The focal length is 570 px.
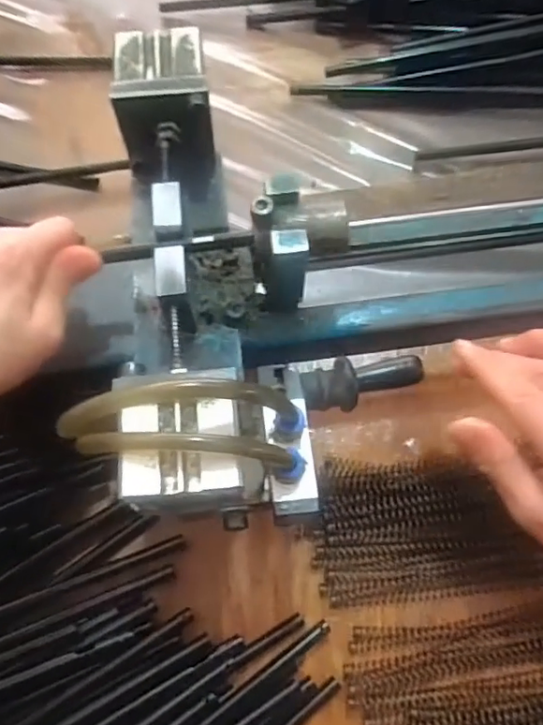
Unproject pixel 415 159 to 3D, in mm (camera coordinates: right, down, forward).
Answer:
(123, -173, 485)

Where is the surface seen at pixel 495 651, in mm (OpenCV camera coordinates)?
(138, 178, 350)

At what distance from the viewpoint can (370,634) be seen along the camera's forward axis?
35.5 centimetres

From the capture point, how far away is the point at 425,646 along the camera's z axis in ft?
1.154

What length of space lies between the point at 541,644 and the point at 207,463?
0.258 metres

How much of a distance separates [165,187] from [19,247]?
0.082 meters

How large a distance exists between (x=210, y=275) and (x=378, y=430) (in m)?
0.159

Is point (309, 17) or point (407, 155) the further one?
point (309, 17)

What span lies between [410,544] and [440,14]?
1.465 feet

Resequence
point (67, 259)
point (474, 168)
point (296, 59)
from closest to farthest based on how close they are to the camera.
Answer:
point (67, 259), point (474, 168), point (296, 59)

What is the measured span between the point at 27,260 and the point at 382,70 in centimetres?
38.9

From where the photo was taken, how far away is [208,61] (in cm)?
52.2

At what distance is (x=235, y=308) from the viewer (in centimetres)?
33.5

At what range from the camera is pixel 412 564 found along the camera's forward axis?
0.370 meters

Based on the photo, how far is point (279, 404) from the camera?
0.255m

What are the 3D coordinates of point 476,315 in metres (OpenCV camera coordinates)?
(0.126, -0.029, 0.349)

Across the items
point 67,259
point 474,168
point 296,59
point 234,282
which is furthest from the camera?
point 296,59

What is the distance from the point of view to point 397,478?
386mm

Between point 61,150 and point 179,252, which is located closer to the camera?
point 179,252

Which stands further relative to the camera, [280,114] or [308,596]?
[280,114]

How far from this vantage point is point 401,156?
1.596ft

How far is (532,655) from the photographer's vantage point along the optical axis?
0.347 m

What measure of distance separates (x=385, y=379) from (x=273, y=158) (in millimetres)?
260
